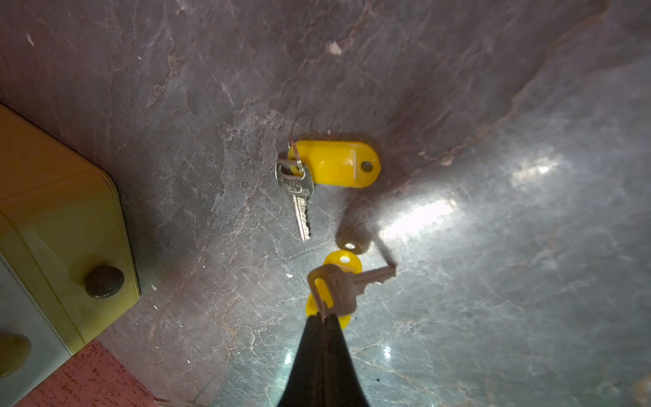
Distance from camera to the surface at x=363, y=57: does it exceed 0.04m? True or false? Answer: True
Camera distance of the surface at x=173, y=378 (meters)? No need to be exact. Leave out the unit. Answer: 0.45
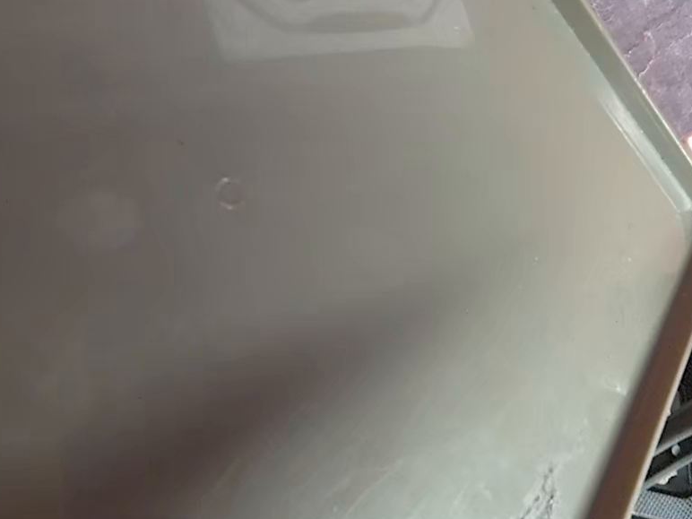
Distance from camera to the surface at x=375, y=405: does it exceed 0.27m? True or false? Answer: False
Camera distance of the surface at x=448, y=97 (meters)? No need to be exact. Leave out the unit. Answer: 0.13
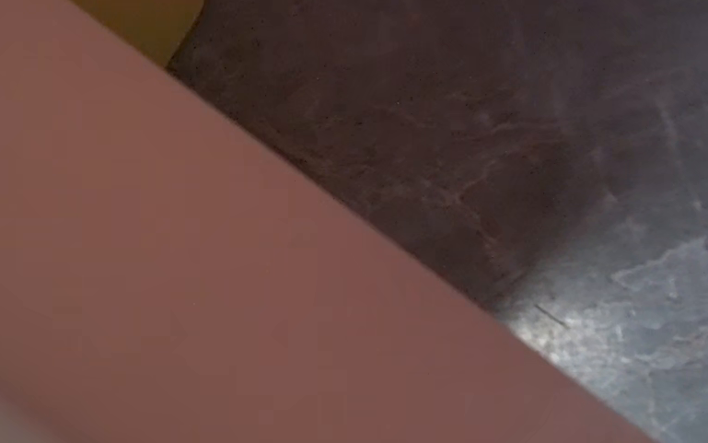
Distance from camera to the surface at x=446, y=105: does it exceed 0.31m? True or false? Answer: False
Camera distance of the surface at x=458, y=277 (meters)? No need to be exact. Leave out the unit. Answer: 0.16
